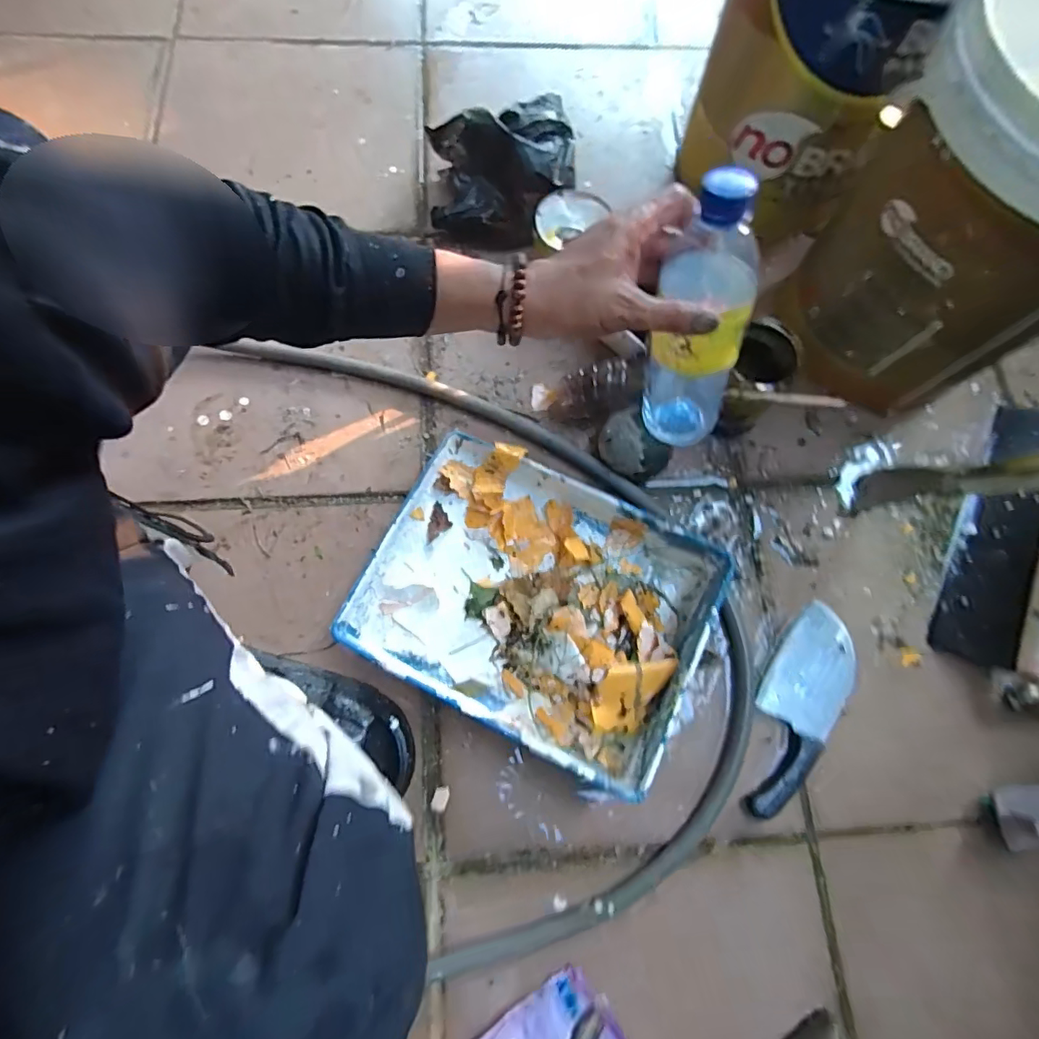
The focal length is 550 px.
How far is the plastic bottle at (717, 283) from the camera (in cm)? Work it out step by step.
Opposite edges: (726, 166), (682, 447)
True size ≈ 21.9 cm
Size in the image = sqrt((726 - 682)^2 + (447 - 166)^2) = 284 px
Depth = focal length * true size / size in the image = 550 * 21.9 / 284 = 42.4 cm
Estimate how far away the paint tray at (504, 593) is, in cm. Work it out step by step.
Opposite edges: (381, 539), (683, 693)
True size ≈ 38.2 cm
Size in the image = sqrt((683 - 381)^2 + (693 - 539)^2) = 339 px
Depth = focal length * true size / size in the image = 550 * 38.2 / 339 = 62.0 cm
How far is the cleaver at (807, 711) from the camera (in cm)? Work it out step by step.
Opposite edges: (840, 618), (743, 810)
True size ≈ 24.4 cm
Size in the image = sqrt((840 - 743)^2 + (810 - 618)^2) = 215 px
Depth = focal length * true size / size in the image = 550 * 24.4 / 215 = 62.4 cm
